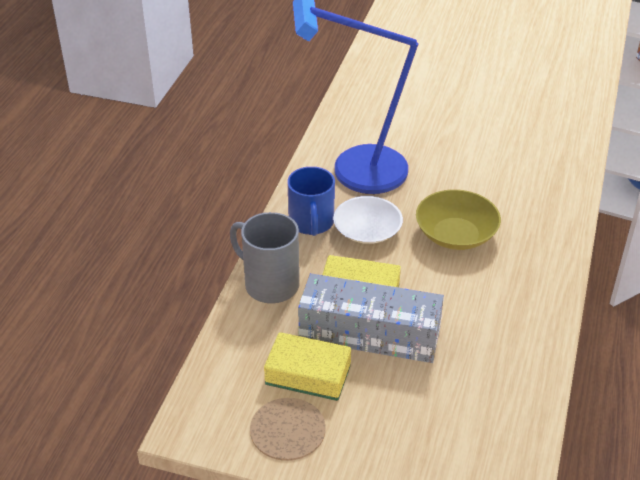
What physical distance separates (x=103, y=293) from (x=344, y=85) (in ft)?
3.816

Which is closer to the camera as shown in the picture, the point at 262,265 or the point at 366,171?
the point at 262,265

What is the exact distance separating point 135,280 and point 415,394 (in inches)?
62.84

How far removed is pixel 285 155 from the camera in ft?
10.745

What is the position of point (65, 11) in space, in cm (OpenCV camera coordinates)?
(-82.0, -73.7, 331.1)

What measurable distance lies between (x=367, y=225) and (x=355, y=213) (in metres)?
0.031

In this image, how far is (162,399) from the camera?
2544mm

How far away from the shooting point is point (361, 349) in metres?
1.453

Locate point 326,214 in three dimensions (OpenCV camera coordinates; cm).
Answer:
(1.0, -4.0, 162.1)

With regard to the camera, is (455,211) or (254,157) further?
(254,157)

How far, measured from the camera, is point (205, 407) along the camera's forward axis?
138.1 centimetres

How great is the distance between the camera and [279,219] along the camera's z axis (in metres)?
1.516

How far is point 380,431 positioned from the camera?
4.434 feet

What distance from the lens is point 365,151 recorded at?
1770mm

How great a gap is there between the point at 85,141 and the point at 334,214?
188.8 centimetres

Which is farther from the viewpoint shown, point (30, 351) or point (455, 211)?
point (30, 351)

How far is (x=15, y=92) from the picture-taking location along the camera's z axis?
353.9 cm
